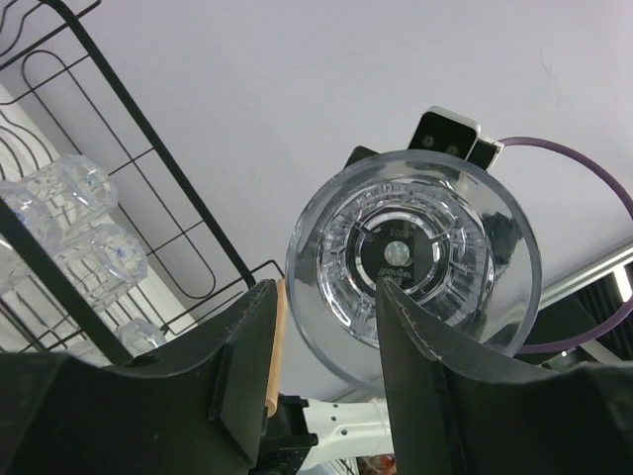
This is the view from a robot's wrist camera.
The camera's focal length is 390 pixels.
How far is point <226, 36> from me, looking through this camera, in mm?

583 millimeters.

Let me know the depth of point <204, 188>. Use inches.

25.7 inches.

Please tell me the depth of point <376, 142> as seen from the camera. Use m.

0.649 meters.

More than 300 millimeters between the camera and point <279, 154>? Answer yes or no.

Yes.

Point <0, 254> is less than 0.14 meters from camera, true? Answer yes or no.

No.

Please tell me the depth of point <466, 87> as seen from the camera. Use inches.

24.9 inches.

